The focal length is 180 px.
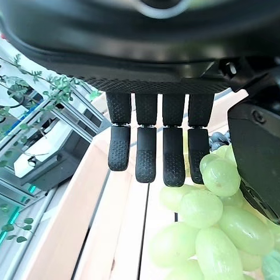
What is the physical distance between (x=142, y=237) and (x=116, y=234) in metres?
0.065

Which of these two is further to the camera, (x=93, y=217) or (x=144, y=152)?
(x=93, y=217)

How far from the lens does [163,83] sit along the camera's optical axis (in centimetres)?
7.8

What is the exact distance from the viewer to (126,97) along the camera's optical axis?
11.9cm

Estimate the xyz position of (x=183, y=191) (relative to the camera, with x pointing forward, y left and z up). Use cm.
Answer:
(13.0, -3.2, -3.8)

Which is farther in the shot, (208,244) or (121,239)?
(121,239)

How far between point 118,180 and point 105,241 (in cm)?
12.9

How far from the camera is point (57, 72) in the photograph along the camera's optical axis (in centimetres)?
6.6

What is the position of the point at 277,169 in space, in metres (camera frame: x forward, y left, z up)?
(0.061, -0.051, -0.011)

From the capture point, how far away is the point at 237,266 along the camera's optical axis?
7.7 cm

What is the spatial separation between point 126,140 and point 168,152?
31 mm

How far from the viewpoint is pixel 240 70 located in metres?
0.057

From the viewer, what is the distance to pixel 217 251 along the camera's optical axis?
0.078 meters

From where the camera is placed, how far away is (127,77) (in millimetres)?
65

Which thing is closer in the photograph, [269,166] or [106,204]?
[269,166]

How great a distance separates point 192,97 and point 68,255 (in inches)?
11.68

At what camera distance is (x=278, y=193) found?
0.065 m
